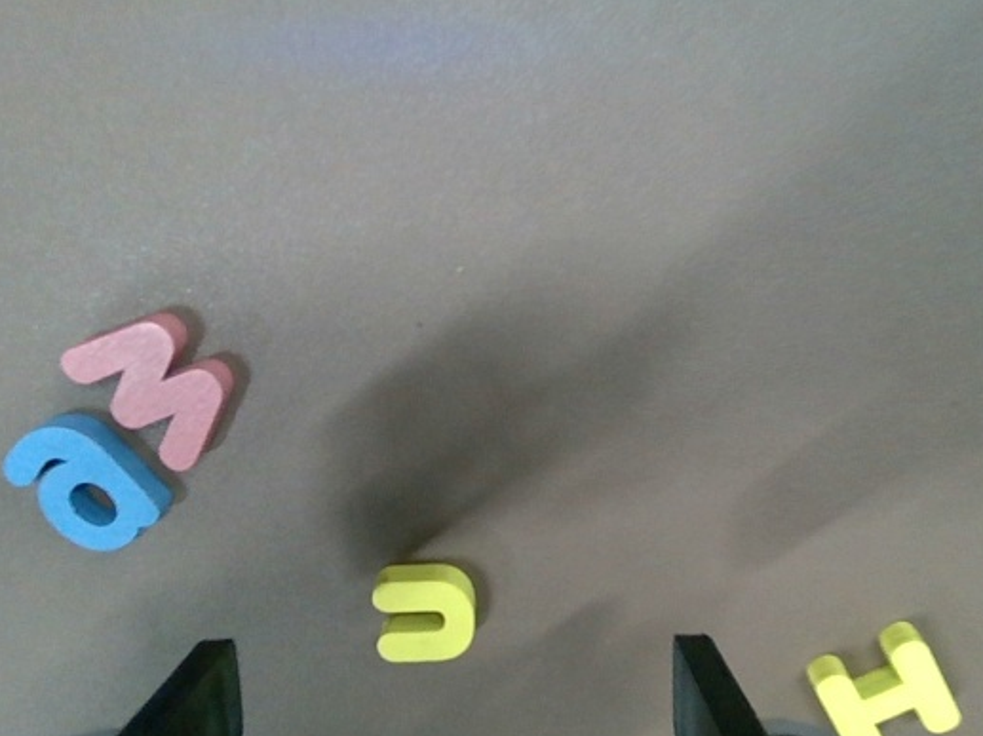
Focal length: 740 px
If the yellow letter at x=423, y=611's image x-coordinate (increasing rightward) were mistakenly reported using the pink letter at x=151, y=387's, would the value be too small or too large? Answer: too small
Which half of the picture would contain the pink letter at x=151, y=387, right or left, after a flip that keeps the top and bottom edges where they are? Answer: right
